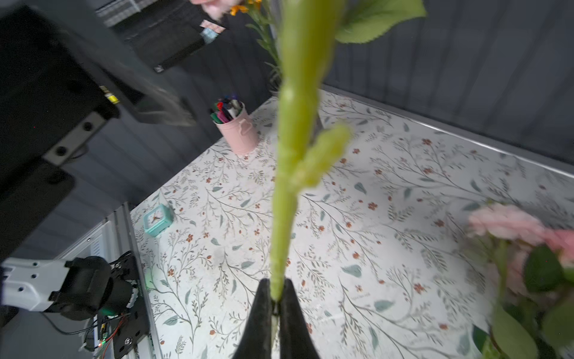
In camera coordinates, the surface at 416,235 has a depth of fourteen inches.
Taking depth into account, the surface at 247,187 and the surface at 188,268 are nine inches apart.
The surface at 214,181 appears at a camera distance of twenty-three inches.
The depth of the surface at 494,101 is sixteen inches.
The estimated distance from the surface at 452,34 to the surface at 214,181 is twenty-four inches.
